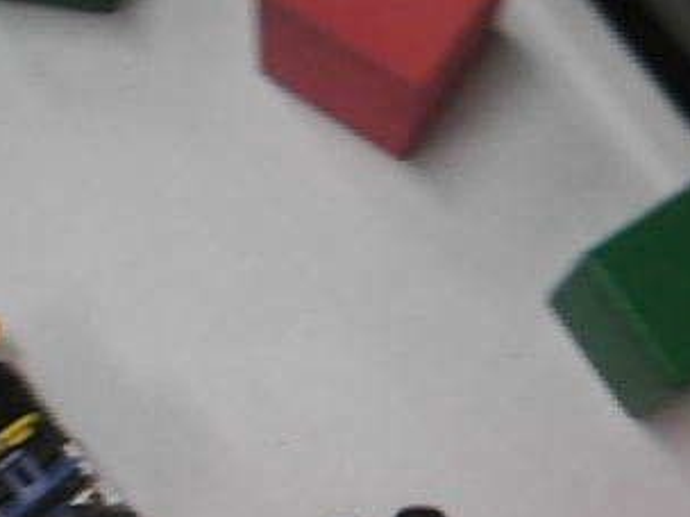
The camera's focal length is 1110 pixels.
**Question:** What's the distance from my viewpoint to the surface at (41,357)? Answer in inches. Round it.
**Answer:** 14

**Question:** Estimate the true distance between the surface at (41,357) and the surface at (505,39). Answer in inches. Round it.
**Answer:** 7

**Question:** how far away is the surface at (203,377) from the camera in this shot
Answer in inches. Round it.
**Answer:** 14

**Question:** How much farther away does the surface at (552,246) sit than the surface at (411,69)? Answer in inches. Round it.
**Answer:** 2

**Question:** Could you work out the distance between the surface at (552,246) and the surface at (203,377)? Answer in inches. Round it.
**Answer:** 5

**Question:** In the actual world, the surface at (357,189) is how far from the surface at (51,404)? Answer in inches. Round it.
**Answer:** 5

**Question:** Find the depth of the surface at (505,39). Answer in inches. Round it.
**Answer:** 15

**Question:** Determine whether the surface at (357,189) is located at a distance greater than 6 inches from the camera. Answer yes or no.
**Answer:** yes

